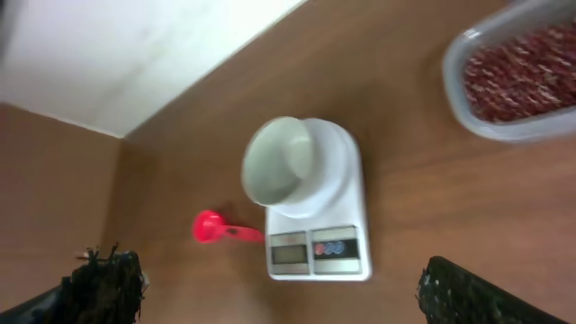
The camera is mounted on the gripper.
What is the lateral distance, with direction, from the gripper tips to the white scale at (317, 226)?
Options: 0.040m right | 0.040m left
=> 0.040m right
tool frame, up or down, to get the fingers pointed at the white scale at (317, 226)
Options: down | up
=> down
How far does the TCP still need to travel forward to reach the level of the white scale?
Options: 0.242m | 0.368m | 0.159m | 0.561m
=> 0.242m
